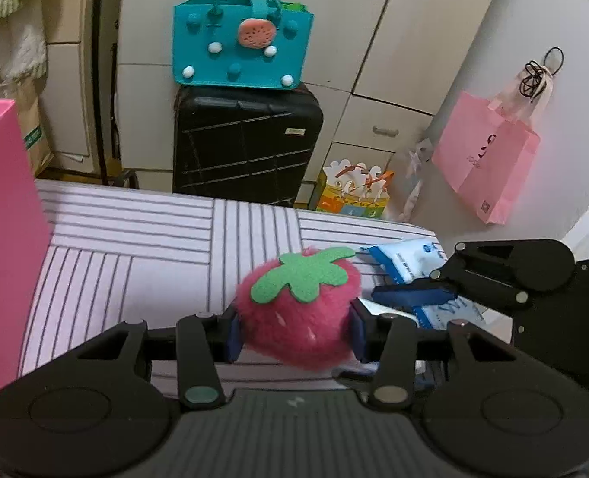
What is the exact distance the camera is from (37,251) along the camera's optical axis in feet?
0.522

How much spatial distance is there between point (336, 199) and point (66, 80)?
3.248 ft

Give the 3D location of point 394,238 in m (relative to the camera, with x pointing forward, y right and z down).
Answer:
(0.284, 0.091, 0.000)

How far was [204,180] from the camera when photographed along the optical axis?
2.488 ft

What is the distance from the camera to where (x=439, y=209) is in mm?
944

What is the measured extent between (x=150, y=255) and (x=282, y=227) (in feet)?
0.341

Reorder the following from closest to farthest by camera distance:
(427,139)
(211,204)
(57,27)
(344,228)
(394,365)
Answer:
(394,365), (211,204), (344,228), (57,27), (427,139)

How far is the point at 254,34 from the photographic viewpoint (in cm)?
52.7

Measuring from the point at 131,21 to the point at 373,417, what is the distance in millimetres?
886

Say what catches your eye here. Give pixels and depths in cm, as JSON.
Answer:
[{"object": "striped bed cover", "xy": [126, 253], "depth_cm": 19.7}, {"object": "plush strawberry", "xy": [299, 305], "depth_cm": 12.0}]

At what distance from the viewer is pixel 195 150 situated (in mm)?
691

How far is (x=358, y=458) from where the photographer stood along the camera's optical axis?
0.043 m

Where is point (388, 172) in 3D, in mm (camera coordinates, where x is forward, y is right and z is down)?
(1042, 319, -224)

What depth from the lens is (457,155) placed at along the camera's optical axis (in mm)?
782

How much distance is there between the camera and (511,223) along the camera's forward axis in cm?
66.6

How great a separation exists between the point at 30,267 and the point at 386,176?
1031 mm

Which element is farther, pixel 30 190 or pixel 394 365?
pixel 30 190
